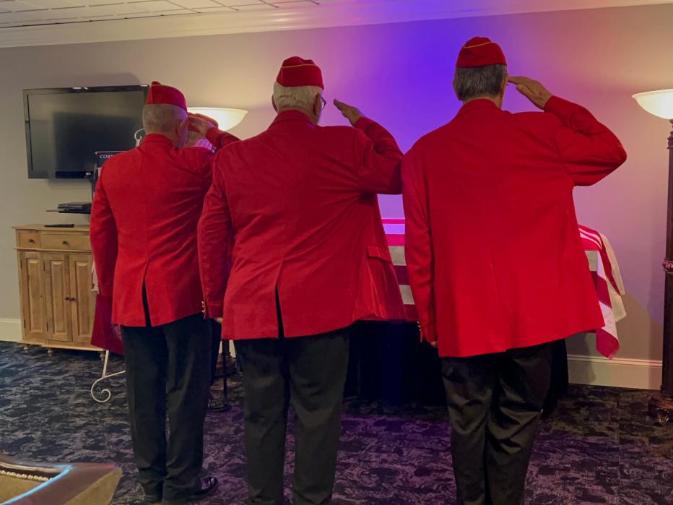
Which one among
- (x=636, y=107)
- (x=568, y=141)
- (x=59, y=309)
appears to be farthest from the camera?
(x=59, y=309)

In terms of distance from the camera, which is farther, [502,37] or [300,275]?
[502,37]

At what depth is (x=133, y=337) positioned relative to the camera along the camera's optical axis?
97.2 inches

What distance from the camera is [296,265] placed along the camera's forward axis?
2.05 m

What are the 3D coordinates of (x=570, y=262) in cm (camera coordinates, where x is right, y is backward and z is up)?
(68, -192, -3)

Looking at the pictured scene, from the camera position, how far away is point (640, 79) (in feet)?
12.3

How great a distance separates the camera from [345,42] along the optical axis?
4.37 meters

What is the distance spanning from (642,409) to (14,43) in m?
5.07

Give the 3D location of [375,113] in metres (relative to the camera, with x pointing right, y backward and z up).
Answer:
(0.26, -4.35, 0.90)

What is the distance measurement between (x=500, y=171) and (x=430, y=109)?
2.44 metres

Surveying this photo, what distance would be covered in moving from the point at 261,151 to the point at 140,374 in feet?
3.23

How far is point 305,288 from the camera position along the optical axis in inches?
80.1

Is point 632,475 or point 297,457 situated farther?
point 632,475

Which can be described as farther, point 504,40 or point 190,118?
point 504,40

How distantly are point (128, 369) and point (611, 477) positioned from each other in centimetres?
195

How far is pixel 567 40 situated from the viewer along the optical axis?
12.6 feet

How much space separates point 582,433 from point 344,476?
1.20 m

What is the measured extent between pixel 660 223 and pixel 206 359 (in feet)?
9.01

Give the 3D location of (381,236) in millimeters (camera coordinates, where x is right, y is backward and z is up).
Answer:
(151, -2229, 53)

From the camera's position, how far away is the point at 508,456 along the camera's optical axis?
200 cm

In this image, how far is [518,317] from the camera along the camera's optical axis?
6.17 ft

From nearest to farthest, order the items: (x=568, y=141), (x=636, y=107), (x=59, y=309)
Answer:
(x=568, y=141)
(x=636, y=107)
(x=59, y=309)

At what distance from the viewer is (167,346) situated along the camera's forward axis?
8.09 feet
